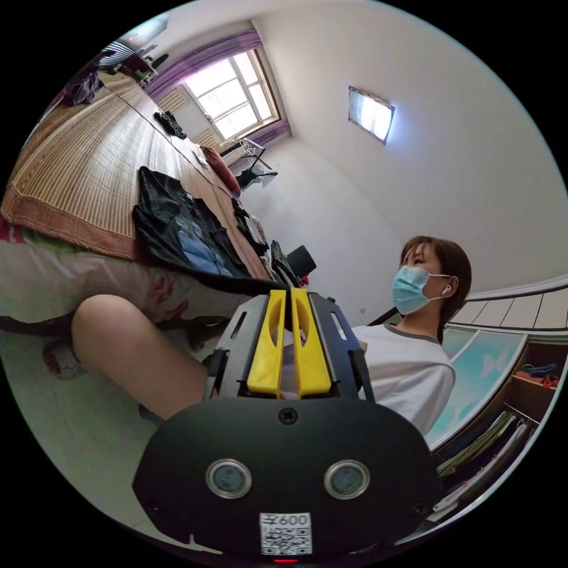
The distance between the lens and the spot at (383, 308) is 4.02 metres.
The range from the camera to the spot at (374, 264) is 4.06 metres.
Between the spot at (276, 252) and the spot at (352, 284), the more distant from the lens is the spot at (352, 284).
Measured from the camera, the spot at (325, 166) is 4.45 metres away.
The distance of the spot at (325, 166) from the spot at (276, 252) is about 4.66 metres.
The straight-line distance between the spot at (352, 284) and the spot at (165, 306) is 4.27 metres.
